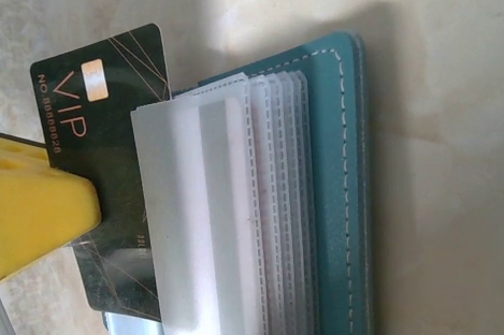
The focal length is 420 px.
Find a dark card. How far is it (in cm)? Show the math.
Pixel: (88, 87)
Edge pixels: (93, 44), (153, 319)
Size in pixels = sqrt((153 - 93)**2 + (319 - 44)**2) = 281 px
Real size ~ 8.4 cm
Depth = focal length * real size / size in pixels = 420 * 8.4 / 281 = 12.6 cm
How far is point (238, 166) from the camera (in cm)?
8.3
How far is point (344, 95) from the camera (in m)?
0.077
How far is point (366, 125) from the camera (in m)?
0.082
